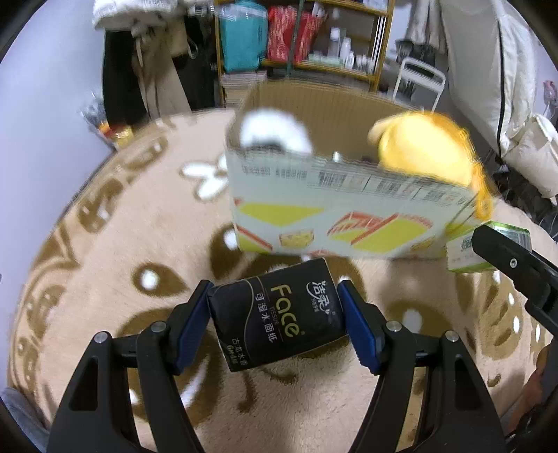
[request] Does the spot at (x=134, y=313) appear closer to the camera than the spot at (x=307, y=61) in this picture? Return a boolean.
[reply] True
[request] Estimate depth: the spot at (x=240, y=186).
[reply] Approximately 12.8 cm
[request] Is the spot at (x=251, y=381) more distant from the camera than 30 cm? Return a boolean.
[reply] False
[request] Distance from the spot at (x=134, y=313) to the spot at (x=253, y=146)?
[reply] Approximately 17.9 cm
